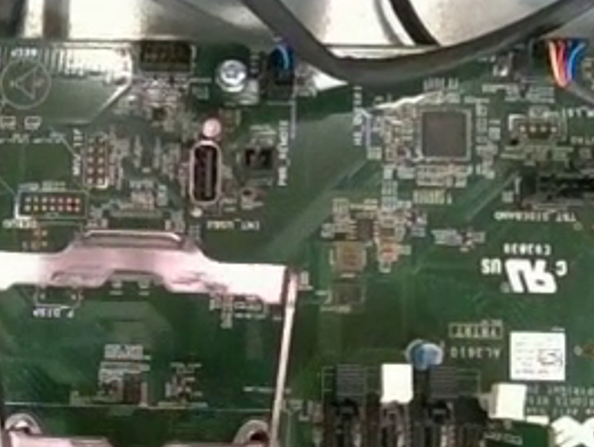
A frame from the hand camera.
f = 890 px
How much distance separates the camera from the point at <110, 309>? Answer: 20.8 centimeters
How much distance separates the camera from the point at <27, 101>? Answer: 21.3 centimeters
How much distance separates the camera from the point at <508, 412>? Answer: 19.4 centimeters
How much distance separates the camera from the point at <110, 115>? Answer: 21.5 centimeters
